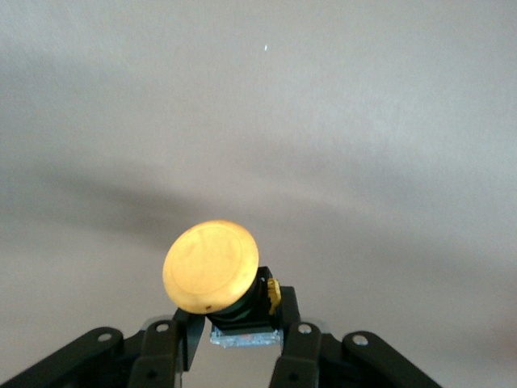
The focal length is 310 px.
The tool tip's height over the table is 121 mm.
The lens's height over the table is 259 mm.
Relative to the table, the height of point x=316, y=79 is 0 mm.
